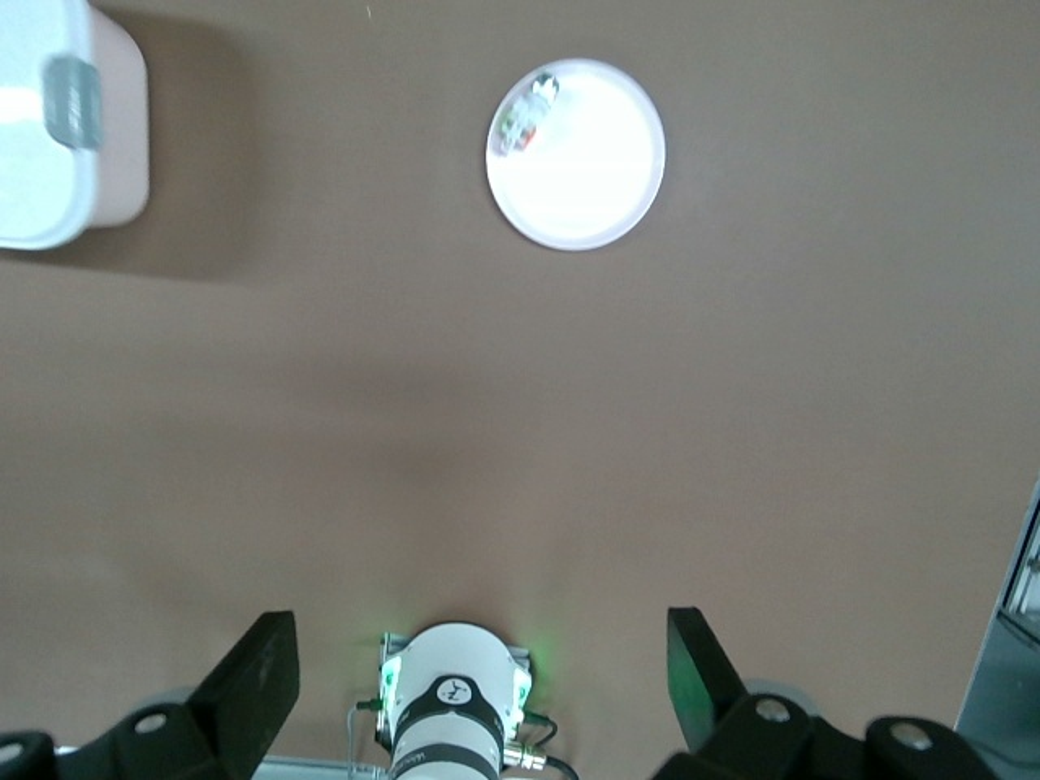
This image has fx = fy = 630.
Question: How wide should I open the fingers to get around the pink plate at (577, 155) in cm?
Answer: 19 cm

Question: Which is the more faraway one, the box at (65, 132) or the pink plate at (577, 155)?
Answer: the pink plate

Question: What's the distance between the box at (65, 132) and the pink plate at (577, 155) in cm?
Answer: 46 cm

